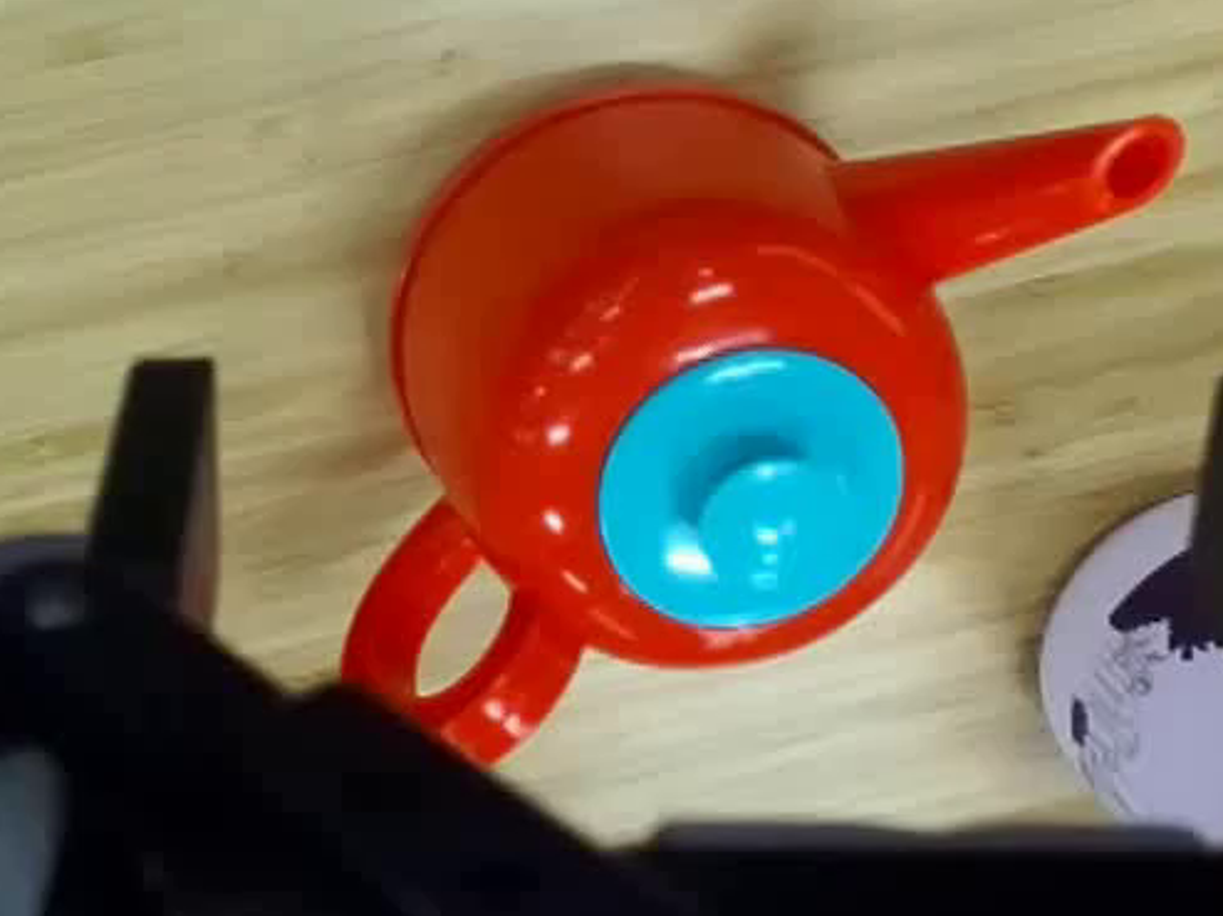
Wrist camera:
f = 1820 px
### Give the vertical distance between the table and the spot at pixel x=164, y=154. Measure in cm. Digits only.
0.0

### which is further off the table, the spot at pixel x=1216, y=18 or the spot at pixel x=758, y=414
spot at pixel x=758, y=414

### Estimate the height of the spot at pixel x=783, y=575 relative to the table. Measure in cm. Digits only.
9.7

